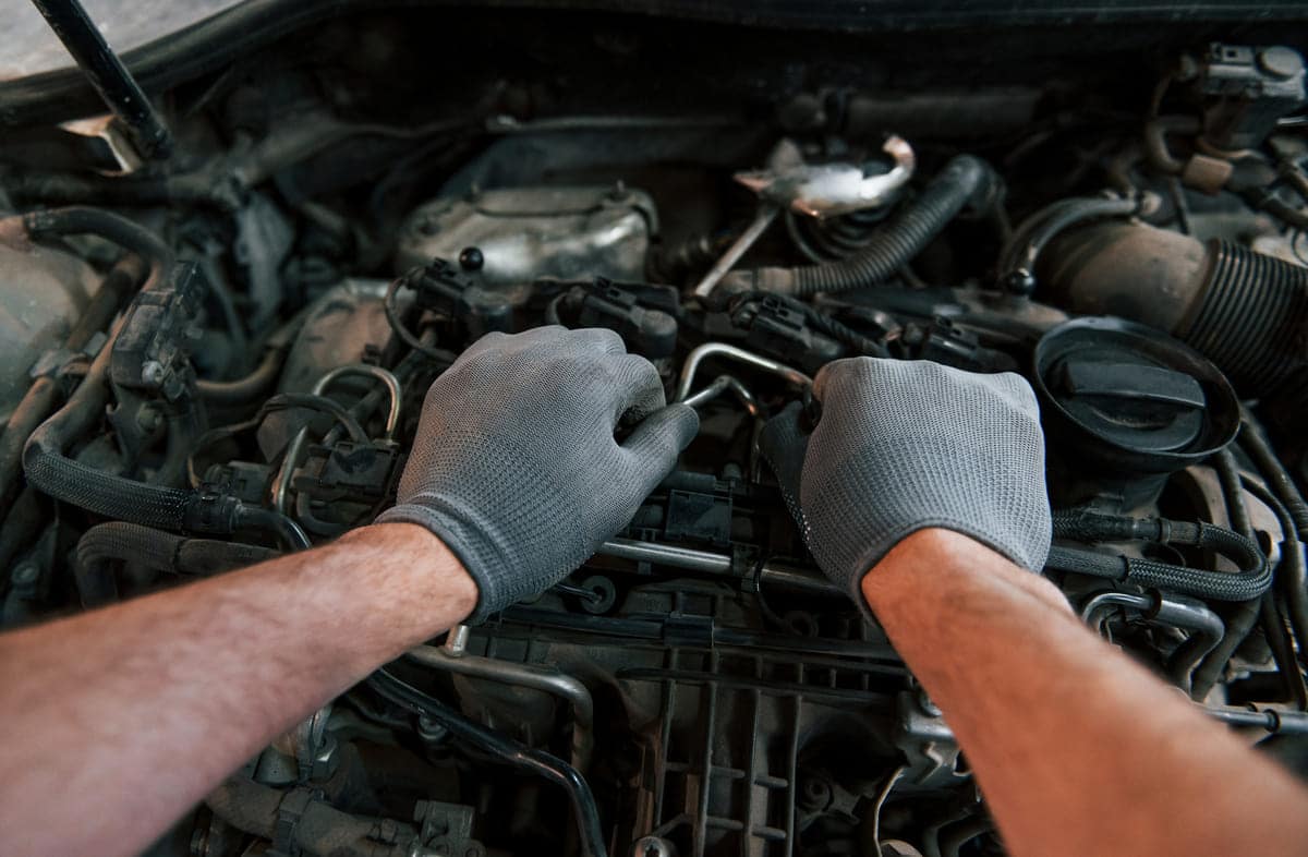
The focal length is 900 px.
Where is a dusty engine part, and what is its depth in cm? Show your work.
Position in the image: (536, 233)
Edge pixels: (400, 236), (656, 230)
Apparent size = √((656 - 400)² + (236 - 230)²) = 256 px
Actual size ≈ 17.4 cm
Distance from the camera = focal length × actual size / apparent size = 900 × 17.4 / 256 = 61.2 cm
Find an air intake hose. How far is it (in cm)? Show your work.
Position in the image: (887, 241)
Edge pixels: (725, 290), (994, 178)
Apparent size = √((994 - 725)² + (290 - 178)²) = 291 px
Actual size ≈ 18.8 cm
Distance from the camera = focal length × actual size / apparent size = 900 × 18.8 / 291 = 58.1 cm
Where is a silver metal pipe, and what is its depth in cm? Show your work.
Position in the image: (715, 564)
Edge pixels: (601, 545), (844, 590)
Apparent size = √((844 - 601)² + (590 - 545)²) = 247 px
Actual size ≈ 11.8 cm
Distance from the camera = focal length × actual size / apparent size = 900 × 11.8 / 247 = 43.0 cm
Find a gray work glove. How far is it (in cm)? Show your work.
Position in the image: (537, 456)
Edge pixels: (440, 539), (648, 361)
Apparent size = √((648 - 440)² + (539 - 361)²) = 274 px
Actual size ≈ 11.9 cm
Distance from the camera = focal length × actual size / apparent size = 900 × 11.9 / 274 = 39.1 cm
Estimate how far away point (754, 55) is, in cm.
63.5
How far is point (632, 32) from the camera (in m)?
0.633
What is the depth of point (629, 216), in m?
0.615
